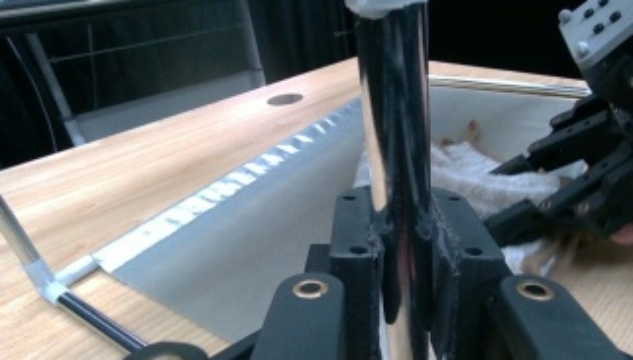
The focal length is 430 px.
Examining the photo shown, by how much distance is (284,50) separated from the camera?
2.281 m

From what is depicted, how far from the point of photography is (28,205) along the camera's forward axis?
41.3 cm

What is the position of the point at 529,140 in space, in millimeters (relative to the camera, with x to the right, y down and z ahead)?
(202, -37, 388)

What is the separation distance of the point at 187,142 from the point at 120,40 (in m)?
1.430

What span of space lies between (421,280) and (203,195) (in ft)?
1.038

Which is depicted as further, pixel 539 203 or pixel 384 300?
pixel 539 203

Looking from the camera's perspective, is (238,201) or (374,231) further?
(238,201)

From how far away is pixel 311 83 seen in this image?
65.9 centimetres

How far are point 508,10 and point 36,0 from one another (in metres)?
1.292

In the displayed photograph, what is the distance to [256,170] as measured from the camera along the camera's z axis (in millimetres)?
409

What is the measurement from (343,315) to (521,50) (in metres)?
1.098

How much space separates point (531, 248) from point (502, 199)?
0.113ft

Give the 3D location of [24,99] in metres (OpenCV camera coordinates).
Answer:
(-1.013, -0.278, 1.598)

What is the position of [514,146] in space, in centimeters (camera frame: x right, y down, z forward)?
(18.4, -3.1, 38.2)

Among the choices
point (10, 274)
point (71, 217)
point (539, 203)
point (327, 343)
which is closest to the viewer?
point (327, 343)

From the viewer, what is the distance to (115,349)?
23.6 cm

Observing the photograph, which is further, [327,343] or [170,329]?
[170,329]

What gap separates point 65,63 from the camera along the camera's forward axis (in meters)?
1.615

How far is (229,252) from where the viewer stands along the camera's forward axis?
11.77 inches

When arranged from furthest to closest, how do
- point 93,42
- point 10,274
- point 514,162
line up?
point 93,42 → point 10,274 → point 514,162

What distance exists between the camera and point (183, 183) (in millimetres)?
407

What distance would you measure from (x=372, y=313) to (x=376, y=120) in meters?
0.036

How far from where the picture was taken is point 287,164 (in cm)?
41.2
